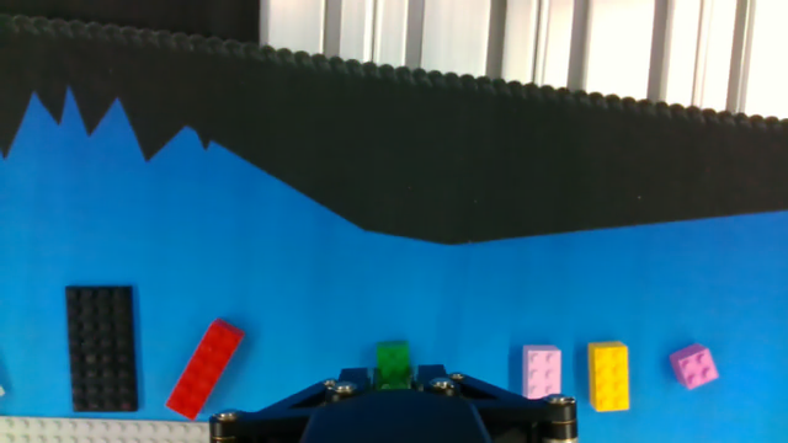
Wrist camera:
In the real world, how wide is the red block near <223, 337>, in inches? 0.6 inches
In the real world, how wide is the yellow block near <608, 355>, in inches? 0.7 inches
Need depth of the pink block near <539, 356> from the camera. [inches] 10.7 inches
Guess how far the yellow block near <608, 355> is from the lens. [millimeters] 275 millimeters
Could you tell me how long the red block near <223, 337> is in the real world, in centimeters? 4.9 centimeters
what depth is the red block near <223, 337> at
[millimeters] 270 millimeters
